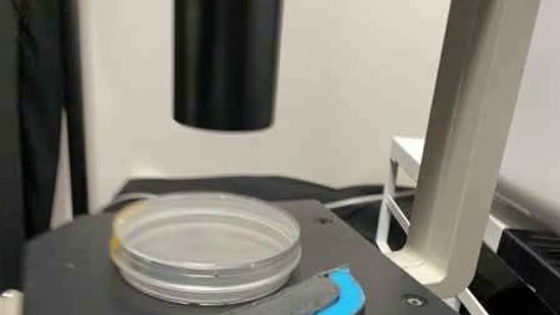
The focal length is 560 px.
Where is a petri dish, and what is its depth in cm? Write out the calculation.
Location: (207, 248)
Edges: (111, 248), (300, 248)
Size in the image = 300 - 111 = 189 px
True size ≈ 9.1 cm
Distance = focal length * true size / size in the image = 560 * 9.1 / 189 = 27.0 cm
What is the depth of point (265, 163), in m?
0.993
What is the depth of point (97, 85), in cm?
93.2
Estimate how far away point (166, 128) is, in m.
0.961
